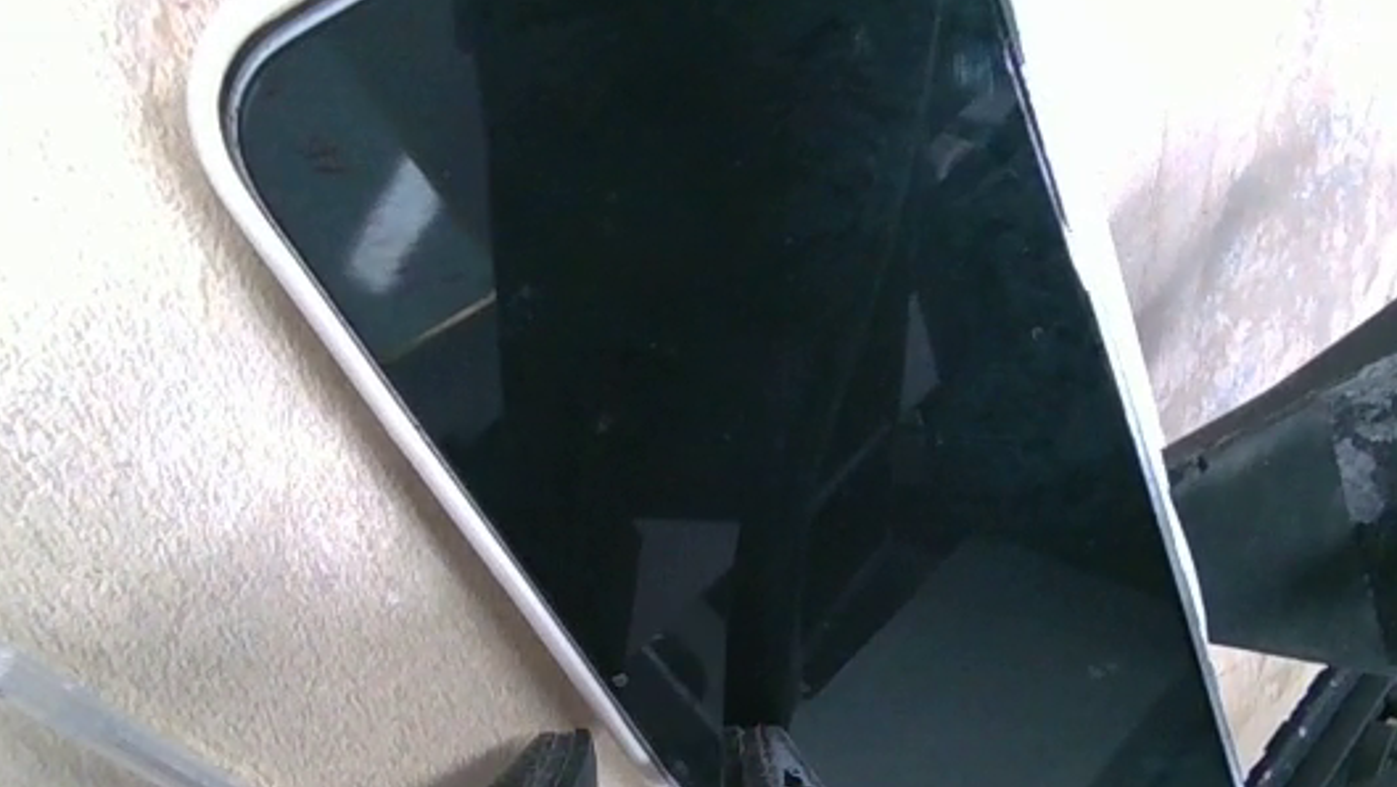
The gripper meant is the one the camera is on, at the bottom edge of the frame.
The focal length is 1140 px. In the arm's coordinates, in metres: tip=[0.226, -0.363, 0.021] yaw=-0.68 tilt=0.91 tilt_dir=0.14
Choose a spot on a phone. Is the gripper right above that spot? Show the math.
Phone: at (632, 178)
Spot straight below the gripper: (662, 751)
Offset right in the picture ≈ -0.016 m
Offset up in the picture ≈ 0.068 m
Picture right, in the arm's axes = (cos(yaw), sin(yaw)) = (cos(-0.68), sin(-0.68)) = (0.778, -0.629)
Picture up, in the arm's axes = (-sin(yaw), cos(yaw)) = (0.629, 0.778)
Move = offset right · picture right + offset up · picture up = -0.016 · (0.778, -0.629) + 0.068 · (0.629, 0.778) = (0.030, 0.063) m
Target = tip + move = (0.226, -0.363) + (0.030, 0.063) = (0.256, -0.300) m
Distance to move = √(0.030² + 0.063²) = 0.070 m
Lined up (within 0.02 m)? 0.070 ≥ 0.02, so no
